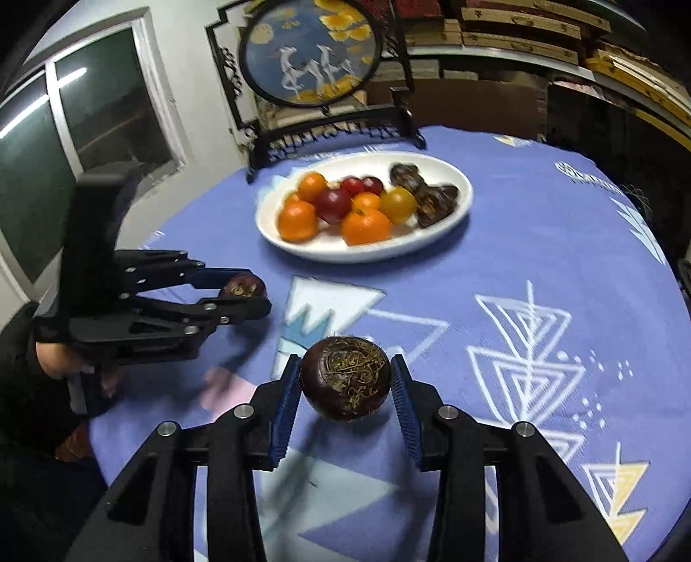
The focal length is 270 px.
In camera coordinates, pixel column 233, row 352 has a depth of 20 cm.
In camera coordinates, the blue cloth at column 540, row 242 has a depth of 22 cm.
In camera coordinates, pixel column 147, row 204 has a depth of 100 cm.
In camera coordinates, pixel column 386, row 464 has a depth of 13 cm.
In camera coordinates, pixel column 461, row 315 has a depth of 19 cm.
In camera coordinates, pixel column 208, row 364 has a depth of 20 cm.
